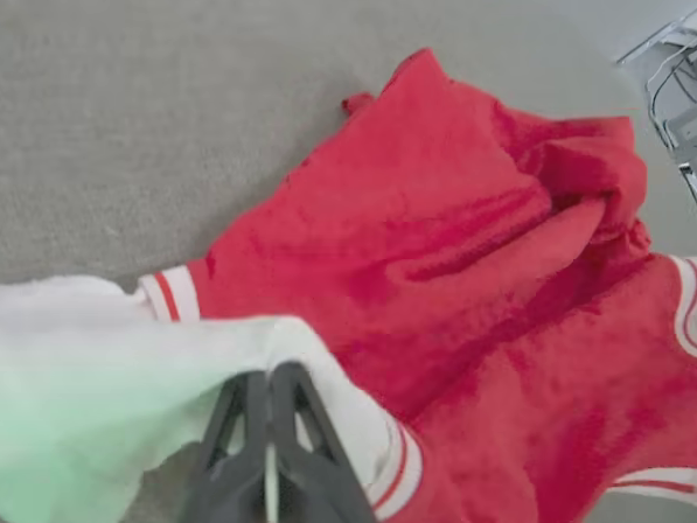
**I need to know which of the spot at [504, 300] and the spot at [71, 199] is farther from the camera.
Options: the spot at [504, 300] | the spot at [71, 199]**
the spot at [504, 300]

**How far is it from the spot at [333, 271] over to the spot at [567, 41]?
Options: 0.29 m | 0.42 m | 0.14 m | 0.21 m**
0.42 m

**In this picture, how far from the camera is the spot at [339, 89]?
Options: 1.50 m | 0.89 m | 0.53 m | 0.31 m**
0.31 m

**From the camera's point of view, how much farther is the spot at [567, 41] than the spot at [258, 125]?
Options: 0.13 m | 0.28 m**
0.28 m

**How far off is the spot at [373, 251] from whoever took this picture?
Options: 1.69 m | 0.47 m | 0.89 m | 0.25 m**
0.25 m

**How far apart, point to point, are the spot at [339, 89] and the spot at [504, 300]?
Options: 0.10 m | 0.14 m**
0.14 m

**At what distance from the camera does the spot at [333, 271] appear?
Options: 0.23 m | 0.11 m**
0.23 m

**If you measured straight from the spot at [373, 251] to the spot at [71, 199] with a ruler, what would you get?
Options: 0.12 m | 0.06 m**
0.12 m

